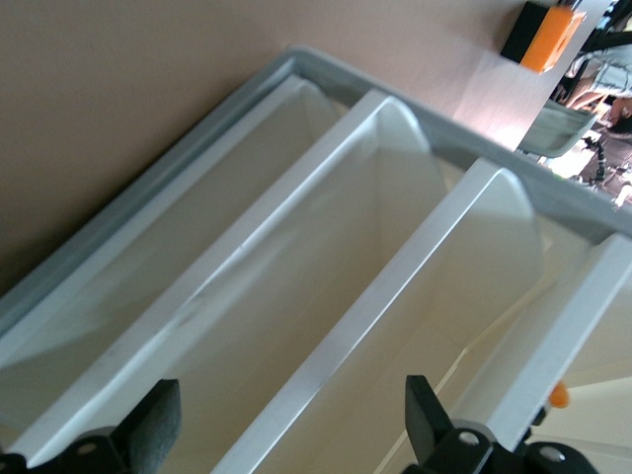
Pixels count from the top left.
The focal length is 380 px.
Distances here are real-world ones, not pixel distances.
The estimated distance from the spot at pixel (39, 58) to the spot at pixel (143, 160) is 7.3 centimeters.
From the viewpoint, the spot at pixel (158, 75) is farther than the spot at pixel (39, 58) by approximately 4.2 centimeters.
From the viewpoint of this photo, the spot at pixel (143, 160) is 22.1 centimeters away.
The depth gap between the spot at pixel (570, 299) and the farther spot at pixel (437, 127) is 3.5 centimeters.
